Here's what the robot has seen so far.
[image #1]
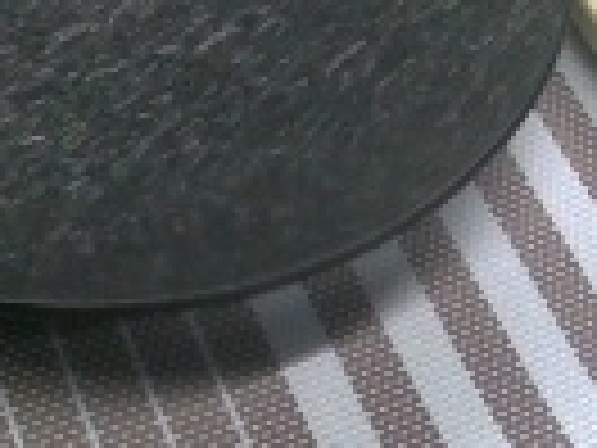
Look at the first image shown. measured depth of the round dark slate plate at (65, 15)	8 inches.
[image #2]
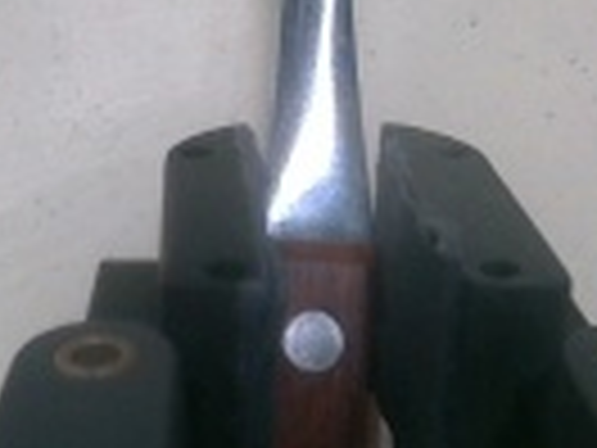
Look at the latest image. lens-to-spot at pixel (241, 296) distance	3 inches.
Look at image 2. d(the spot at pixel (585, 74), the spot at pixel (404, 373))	2 inches.
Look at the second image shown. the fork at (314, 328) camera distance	4 inches.
